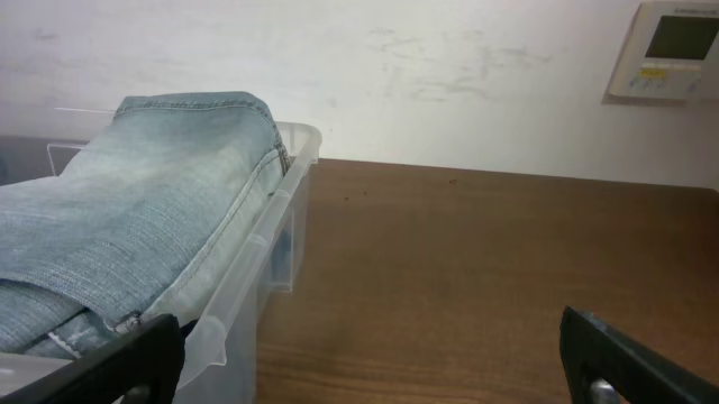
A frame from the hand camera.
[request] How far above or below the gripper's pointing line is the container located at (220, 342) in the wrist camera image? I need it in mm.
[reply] 34 mm down
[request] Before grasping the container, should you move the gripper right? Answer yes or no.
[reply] No
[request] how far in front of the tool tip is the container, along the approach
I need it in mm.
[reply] ~30 mm
